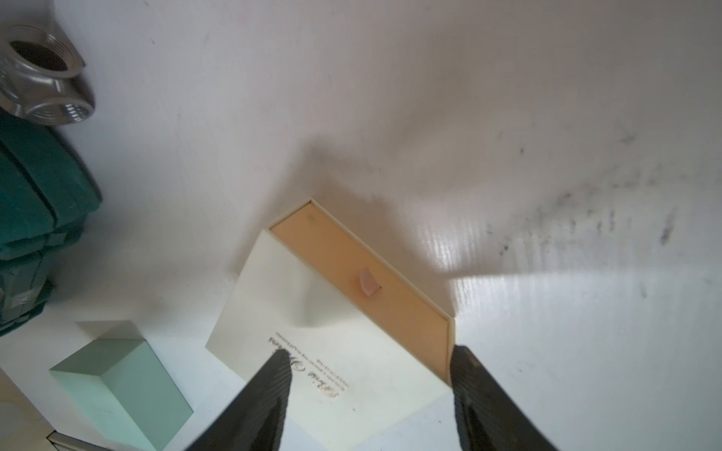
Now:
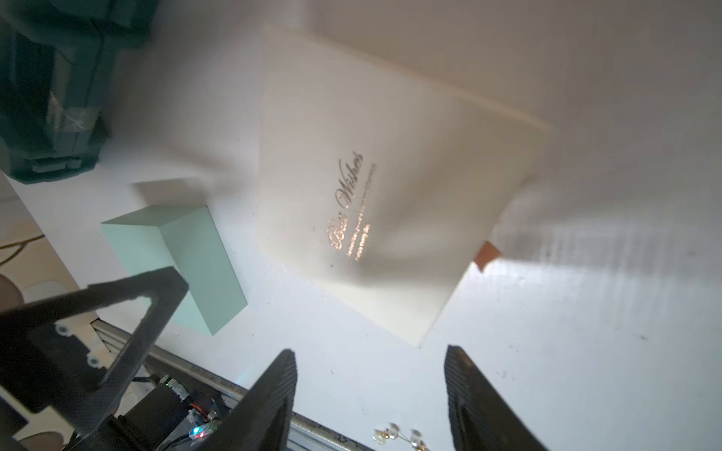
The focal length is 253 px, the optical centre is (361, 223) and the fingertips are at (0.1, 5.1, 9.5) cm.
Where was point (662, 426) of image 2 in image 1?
out of view
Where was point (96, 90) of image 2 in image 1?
[39, 278]
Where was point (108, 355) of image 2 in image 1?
out of view
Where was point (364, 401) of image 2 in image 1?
out of view
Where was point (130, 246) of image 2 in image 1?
[79, 389]
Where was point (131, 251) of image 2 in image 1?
[80, 392]
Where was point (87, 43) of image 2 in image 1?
[29, 263]
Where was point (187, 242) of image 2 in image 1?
[129, 378]
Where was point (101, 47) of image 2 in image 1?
[41, 260]
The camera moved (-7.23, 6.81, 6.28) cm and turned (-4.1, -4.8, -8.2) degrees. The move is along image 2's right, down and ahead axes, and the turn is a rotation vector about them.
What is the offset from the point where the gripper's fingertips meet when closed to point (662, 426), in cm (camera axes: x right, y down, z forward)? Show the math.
In image 1: out of view, so can't triangulate
Depth by eye ~ 11.2 cm
Right of the camera ~ 13.3 cm
Down from the camera ~ 8.4 cm
Offset = (right, down, depth) - fingertips = (13.3, 8.4, 11.2) - (0.1, 5.1, 9.5) = (13.2, 3.3, 1.7) cm
If I closed now, would that point be between the fingertips? no
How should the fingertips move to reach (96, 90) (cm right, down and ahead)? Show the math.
In image 1: (39, 278)
Lens distortion: small, but non-square pixels can throw off triangulation
Depth by eye ~ 16.2 cm
Right of the camera ~ -17.0 cm
Down from the camera ~ -8.0 cm
Offset = (right, down, depth) - fingertips = (-17.0, -8.0, 16.2) - (0.1, 5.1, 9.5) = (-17.1, -13.1, 6.7) cm
If I closed now, would that point be between the fingertips? no
